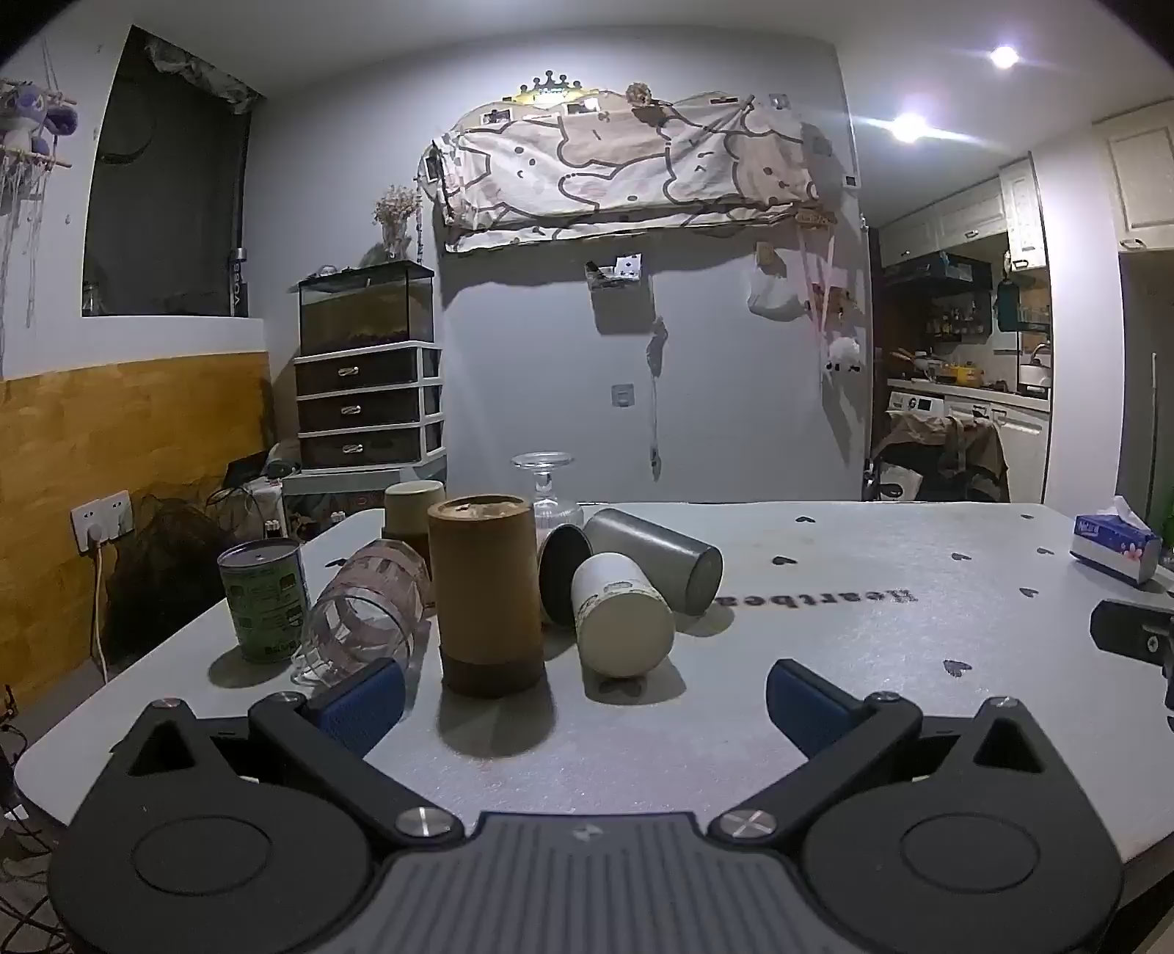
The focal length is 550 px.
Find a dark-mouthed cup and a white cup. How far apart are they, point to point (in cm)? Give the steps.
Dark-mouthed cup: at (563, 562), depth ≈ 46.2 cm
White cup: at (621, 613), depth ≈ 35.3 cm
Offset across the image ≈ 5.0 cm
Depth offset = 46.2 − 35.3 = 10.9 cm
Total distance = √(offset across the image² + depth offset²) = √(5.0² + 10.9²) = 12.0 cm
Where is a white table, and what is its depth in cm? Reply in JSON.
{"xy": [844, 661], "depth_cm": 36.5}
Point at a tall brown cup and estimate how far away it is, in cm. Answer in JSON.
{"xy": [489, 595], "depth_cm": 33.3}
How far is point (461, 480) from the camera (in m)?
1.456
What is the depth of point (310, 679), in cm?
36.0
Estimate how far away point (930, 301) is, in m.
2.972
